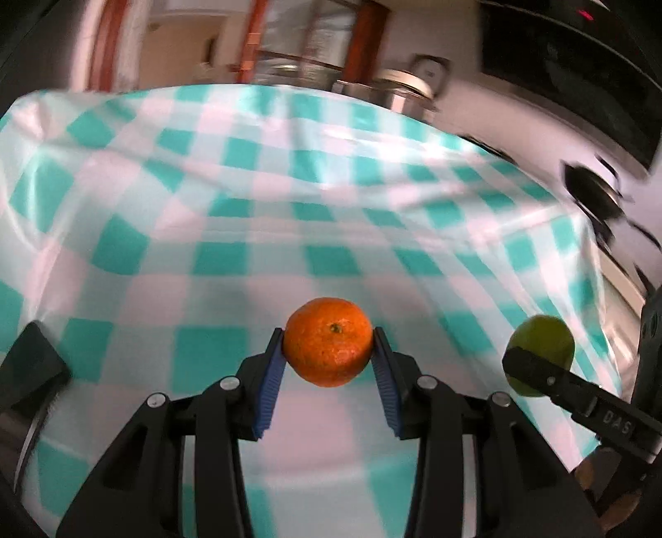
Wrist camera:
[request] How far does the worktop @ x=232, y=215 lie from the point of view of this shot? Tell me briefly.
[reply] 29.8 centimeters from the camera.
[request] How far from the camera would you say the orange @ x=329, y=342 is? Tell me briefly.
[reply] About 9.8 centimeters.
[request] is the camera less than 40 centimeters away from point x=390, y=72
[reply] nope
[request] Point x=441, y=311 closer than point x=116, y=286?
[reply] nope
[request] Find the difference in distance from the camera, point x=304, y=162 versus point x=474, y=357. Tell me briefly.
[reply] Around 19.6 centimeters, I think.
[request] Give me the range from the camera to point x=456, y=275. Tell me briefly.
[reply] I'd estimate 30.1 centimeters.
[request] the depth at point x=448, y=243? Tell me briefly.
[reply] 36.7 centimeters.
